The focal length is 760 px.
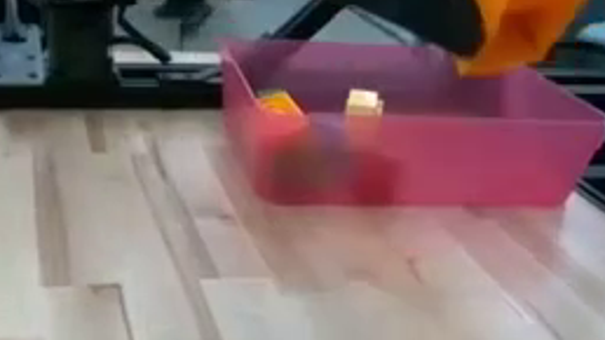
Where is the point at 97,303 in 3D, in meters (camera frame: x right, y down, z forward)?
(-0.107, 0.069, 0.381)

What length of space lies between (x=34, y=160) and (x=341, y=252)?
23.2cm

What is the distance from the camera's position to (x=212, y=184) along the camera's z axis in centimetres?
53.8

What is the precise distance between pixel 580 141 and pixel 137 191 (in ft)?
1.009

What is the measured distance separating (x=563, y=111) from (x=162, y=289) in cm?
35.5

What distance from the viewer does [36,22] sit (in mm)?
769

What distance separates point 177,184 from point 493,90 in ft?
1.026

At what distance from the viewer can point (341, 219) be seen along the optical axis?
1.685 feet

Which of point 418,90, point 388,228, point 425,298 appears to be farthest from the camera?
point 418,90

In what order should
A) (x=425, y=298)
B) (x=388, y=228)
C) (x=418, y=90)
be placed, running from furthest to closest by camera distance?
(x=418, y=90), (x=388, y=228), (x=425, y=298)

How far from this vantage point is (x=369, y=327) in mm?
401

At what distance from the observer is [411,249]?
1.602 feet

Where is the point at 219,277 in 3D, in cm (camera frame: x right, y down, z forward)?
(-4.7, 6.1, 42.4)

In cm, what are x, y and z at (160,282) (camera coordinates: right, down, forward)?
(-7.8, 6.2, 41.0)

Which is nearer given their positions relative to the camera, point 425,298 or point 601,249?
point 425,298

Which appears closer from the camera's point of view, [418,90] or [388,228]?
[388,228]

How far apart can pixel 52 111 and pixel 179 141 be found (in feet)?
0.380

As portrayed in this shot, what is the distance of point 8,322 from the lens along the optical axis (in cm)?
35.4

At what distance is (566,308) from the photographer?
450 millimetres

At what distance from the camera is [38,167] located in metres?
0.522

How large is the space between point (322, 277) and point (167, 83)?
0.974 ft

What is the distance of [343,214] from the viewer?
52.2cm
